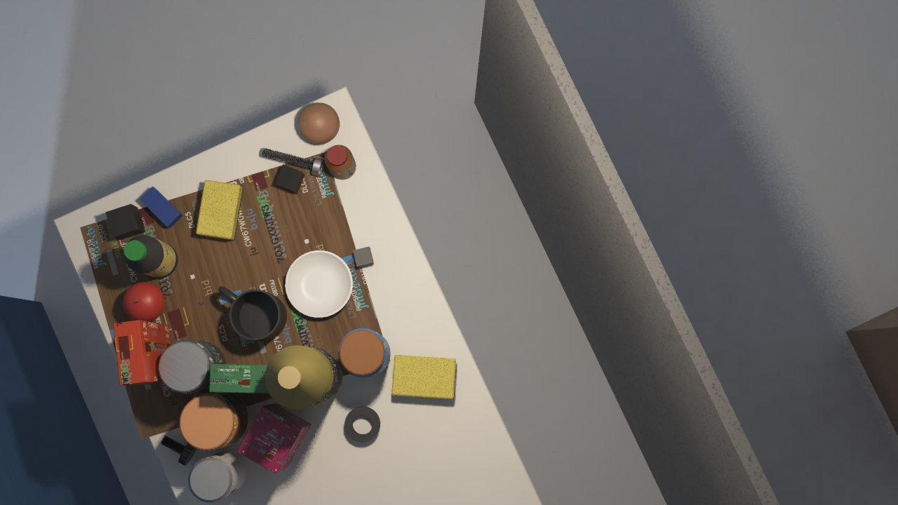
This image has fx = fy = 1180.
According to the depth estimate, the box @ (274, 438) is 1.73 m from the camera.
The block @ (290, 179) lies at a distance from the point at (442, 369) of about 0.39 m.
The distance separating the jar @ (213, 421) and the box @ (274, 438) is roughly 0.10 m.
